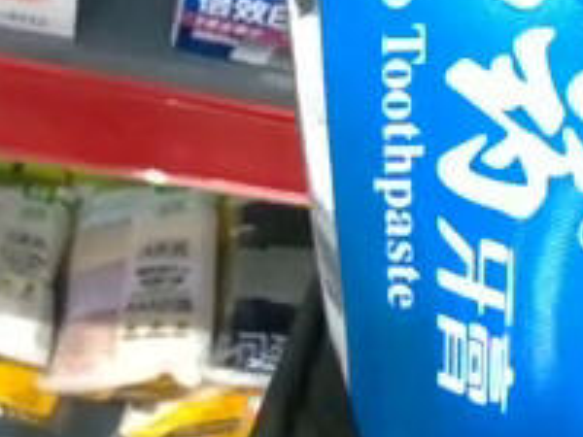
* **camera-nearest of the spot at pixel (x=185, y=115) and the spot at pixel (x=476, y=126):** the spot at pixel (x=476, y=126)
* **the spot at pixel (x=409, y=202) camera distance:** 76 millimeters
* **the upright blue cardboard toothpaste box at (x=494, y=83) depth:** 71 millimeters
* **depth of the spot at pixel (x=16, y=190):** 776 millimeters
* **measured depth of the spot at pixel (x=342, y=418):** 93 millimeters
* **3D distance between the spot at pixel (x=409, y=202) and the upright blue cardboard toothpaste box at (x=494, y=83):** 12 millimeters
